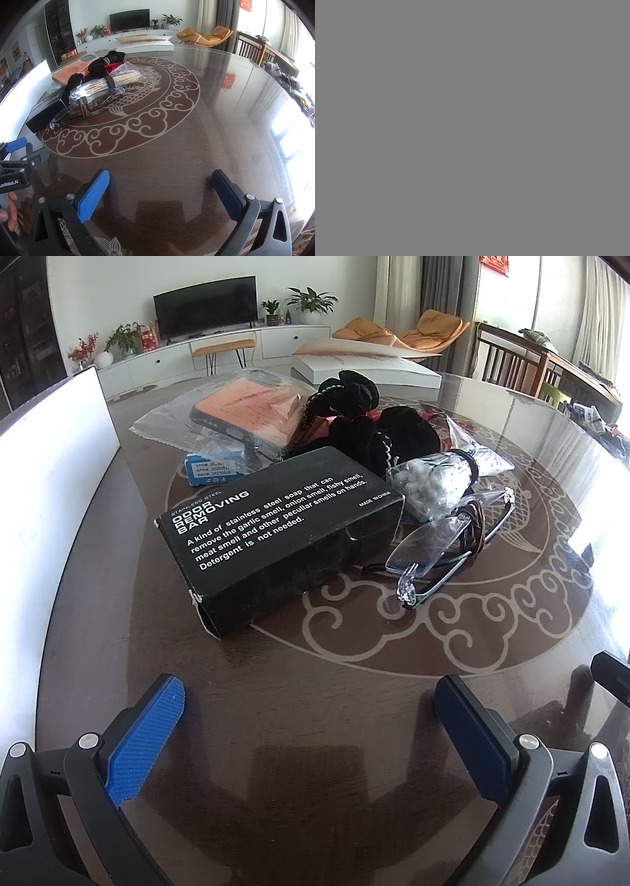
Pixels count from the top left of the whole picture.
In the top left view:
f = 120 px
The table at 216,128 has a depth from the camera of fifteen centimetres.
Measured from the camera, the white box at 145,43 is thirty-five centimetres away.
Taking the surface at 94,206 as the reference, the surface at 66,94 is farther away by nine centimetres.
